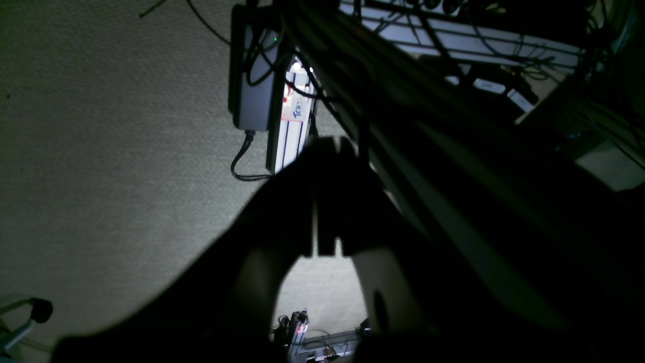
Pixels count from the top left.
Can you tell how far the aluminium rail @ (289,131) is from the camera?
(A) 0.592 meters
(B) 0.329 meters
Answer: A
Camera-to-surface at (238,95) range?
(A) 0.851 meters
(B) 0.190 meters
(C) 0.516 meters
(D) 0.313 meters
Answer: C
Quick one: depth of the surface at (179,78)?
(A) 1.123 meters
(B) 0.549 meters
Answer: B
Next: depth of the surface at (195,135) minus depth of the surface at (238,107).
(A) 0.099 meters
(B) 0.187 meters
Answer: A
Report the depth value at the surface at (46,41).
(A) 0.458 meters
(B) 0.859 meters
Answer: A
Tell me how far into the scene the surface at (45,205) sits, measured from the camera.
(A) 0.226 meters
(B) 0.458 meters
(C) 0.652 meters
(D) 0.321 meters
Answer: C
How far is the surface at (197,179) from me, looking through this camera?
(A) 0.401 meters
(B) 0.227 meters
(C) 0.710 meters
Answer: C
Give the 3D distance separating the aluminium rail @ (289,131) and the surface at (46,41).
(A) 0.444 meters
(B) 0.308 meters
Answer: A
